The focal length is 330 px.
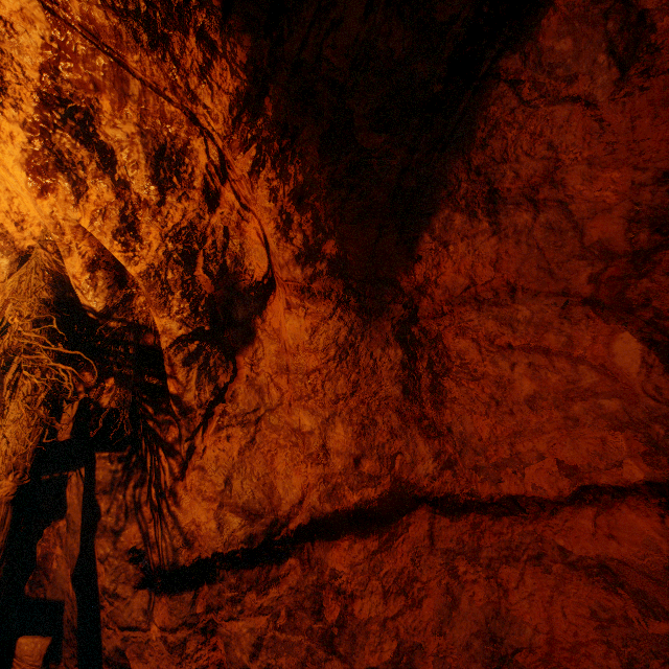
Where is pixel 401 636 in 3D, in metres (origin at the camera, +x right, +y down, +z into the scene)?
(0.29, 1.29, 1.43)

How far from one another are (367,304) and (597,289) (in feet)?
3.22

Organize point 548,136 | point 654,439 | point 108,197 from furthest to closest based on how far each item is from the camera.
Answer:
point 108,197
point 548,136
point 654,439

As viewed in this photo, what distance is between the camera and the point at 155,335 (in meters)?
2.04

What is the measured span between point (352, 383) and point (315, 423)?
292 millimetres

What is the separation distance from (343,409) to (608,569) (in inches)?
46.7

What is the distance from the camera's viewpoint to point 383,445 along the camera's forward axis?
5.25ft

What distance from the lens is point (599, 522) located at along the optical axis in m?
1.29

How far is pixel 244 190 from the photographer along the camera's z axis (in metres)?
1.68

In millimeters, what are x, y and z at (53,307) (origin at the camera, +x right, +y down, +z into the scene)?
(-1732, -165, 2064)

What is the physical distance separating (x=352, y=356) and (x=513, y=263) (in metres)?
0.89

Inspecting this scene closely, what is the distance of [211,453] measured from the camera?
1888 millimetres

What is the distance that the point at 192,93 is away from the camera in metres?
1.36

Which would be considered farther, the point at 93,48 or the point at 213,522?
the point at 213,522

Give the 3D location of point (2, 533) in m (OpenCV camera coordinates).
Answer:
(-1.90, 1.14, 1.91)

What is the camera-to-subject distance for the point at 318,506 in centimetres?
163

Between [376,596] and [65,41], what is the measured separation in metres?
2.74

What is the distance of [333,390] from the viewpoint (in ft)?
5.44

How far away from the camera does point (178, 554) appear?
6.25 ft

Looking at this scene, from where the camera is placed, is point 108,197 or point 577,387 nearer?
point 577,387

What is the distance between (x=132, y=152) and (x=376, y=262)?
138cm

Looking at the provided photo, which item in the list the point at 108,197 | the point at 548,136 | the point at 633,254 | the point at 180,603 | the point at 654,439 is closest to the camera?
the point at 654,439

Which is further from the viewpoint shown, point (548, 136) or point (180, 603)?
point (180, 603)
